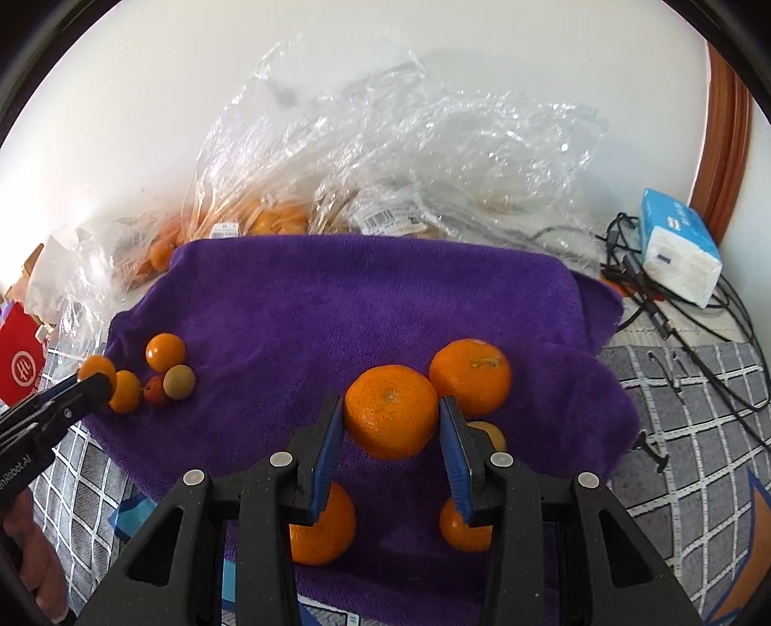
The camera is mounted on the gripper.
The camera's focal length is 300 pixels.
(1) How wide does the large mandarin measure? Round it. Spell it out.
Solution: four centimetres
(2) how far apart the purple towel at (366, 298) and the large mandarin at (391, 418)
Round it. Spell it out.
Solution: twelve centimetres
